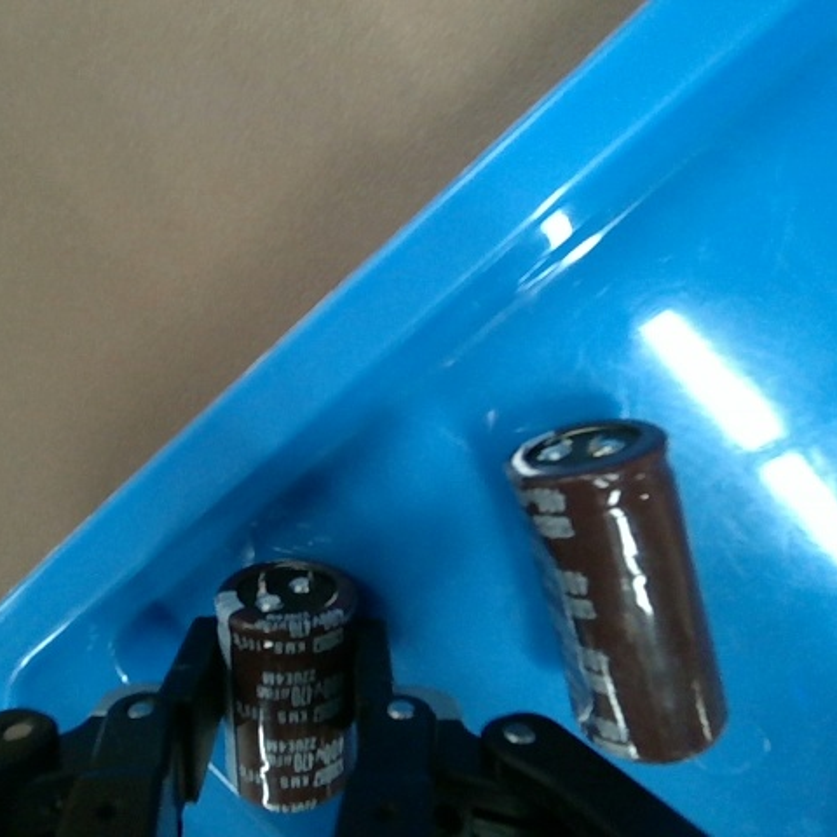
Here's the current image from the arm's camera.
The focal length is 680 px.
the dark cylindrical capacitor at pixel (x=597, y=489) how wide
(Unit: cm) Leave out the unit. 2.5
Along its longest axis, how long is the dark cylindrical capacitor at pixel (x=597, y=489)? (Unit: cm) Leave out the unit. 6.4
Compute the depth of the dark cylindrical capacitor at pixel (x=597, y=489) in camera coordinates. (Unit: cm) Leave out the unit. 11.4
